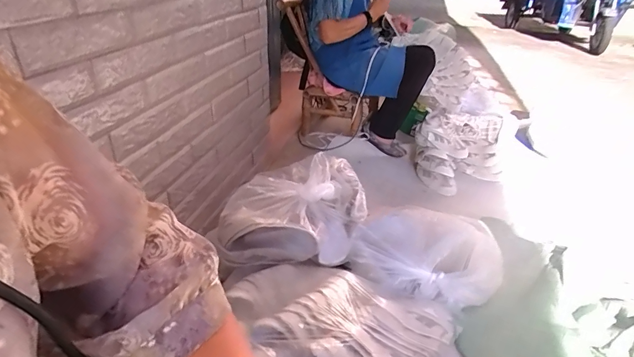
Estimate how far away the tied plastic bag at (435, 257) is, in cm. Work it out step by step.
Opposite edges: (354, 231), (502, 281)
Physical span ~ 36.5 cm
Apparent span = sqrt((502 - 354)**2 + (281 - 231)**2) = 156 px
Focal length ~ 390 px
Distance = focal length * physical span / apparent span = 390 * 36.5 / 156 = 91.2 cm
